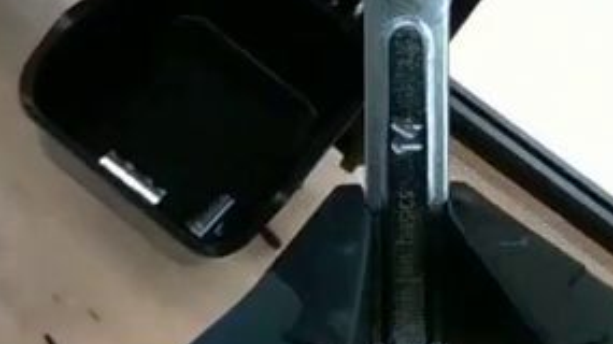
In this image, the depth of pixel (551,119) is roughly 54.6 cm.
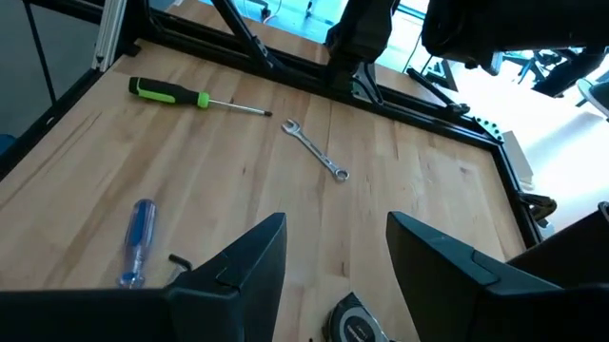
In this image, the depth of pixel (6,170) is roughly 33.6 cm.
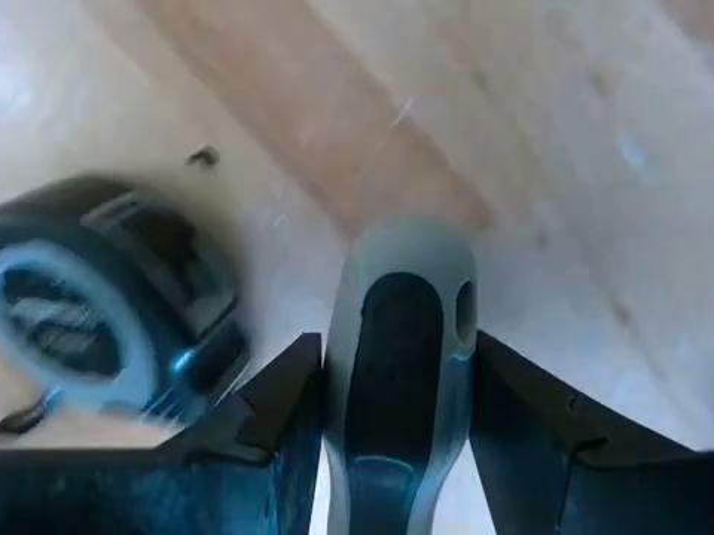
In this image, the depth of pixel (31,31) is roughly 12.0 cm.
